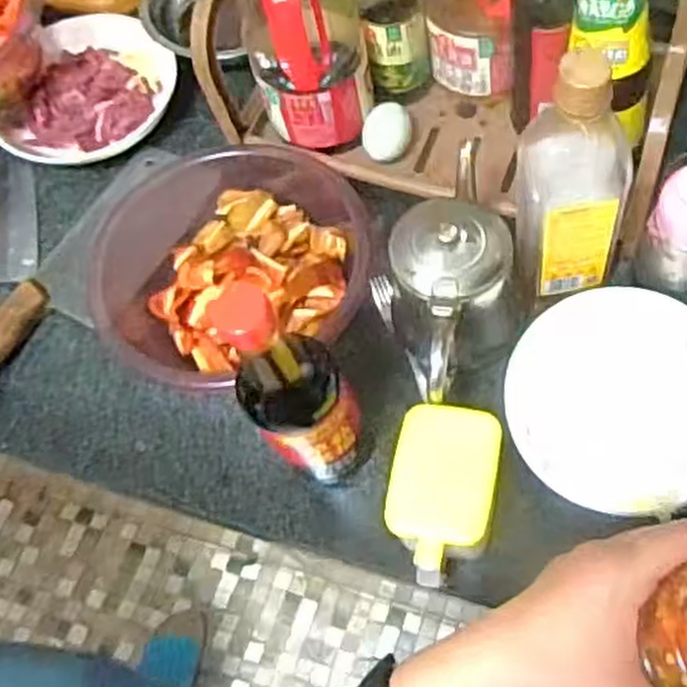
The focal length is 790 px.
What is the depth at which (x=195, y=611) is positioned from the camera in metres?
1.420

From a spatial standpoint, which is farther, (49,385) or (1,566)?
(1,566)

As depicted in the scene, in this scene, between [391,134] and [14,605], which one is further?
[14,605]

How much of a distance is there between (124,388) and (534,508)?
0.356 meters

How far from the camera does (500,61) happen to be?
2.315ft

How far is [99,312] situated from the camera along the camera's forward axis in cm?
67.3

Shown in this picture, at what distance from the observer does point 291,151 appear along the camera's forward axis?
678mm

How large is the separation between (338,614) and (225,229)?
850mm

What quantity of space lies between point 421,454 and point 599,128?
0.250 meters

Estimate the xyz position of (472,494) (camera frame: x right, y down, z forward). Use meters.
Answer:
(0.090, 0.103, 0.536)

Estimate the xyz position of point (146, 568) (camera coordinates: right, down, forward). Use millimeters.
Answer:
(-323, 385, 1468)

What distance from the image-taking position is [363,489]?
65.0cm

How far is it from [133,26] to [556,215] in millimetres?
548

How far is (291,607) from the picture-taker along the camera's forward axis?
1388mm

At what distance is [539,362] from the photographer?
1.959ft

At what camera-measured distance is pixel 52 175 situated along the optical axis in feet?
2.656

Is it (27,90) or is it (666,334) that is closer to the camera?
(666,334)

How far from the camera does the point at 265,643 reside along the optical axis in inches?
54.08

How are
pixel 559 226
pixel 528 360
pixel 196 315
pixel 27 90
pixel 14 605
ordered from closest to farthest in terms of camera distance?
pixel 559 226 < pixel 528 360 < pixel 196 315 < pixel 27 90 < pixel 14 605

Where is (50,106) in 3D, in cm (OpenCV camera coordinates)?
(-27.4, -23.1, 81.9)

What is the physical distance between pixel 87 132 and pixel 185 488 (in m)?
0.370

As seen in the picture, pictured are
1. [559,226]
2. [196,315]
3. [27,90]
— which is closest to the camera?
[559,226]

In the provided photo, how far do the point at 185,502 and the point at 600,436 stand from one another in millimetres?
331
